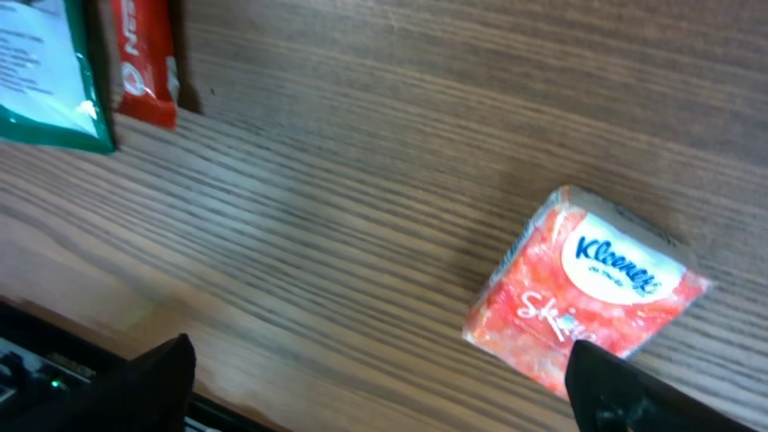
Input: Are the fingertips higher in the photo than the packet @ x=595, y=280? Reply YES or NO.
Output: NO
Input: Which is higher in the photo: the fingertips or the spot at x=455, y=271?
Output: the spot at x=455, y=271
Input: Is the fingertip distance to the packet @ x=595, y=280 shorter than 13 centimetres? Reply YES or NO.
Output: YES
